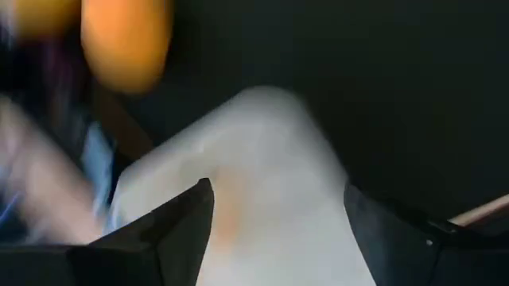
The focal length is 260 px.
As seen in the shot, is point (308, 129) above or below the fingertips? above
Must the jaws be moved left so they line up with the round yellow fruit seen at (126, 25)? yes
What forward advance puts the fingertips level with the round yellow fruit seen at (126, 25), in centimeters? about 10.0 cm
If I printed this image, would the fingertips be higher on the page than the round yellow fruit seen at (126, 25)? no
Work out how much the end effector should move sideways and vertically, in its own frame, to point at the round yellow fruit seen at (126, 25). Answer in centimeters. left by 10.2 cm and up by 7.4 cm
